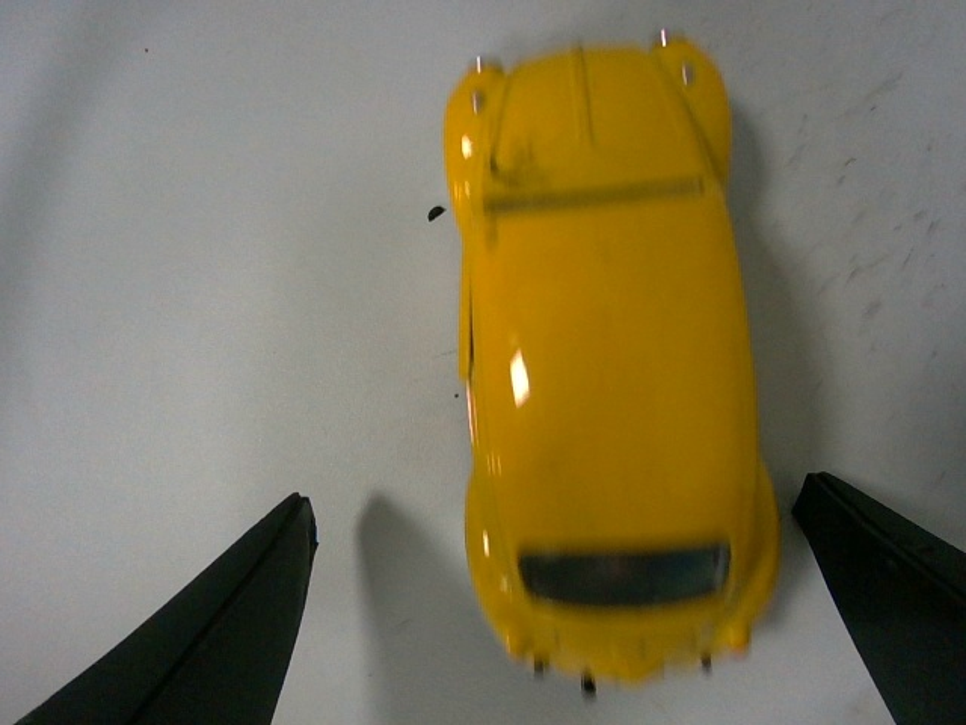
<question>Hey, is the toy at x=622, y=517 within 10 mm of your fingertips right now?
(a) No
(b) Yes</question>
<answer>(a)</answer>
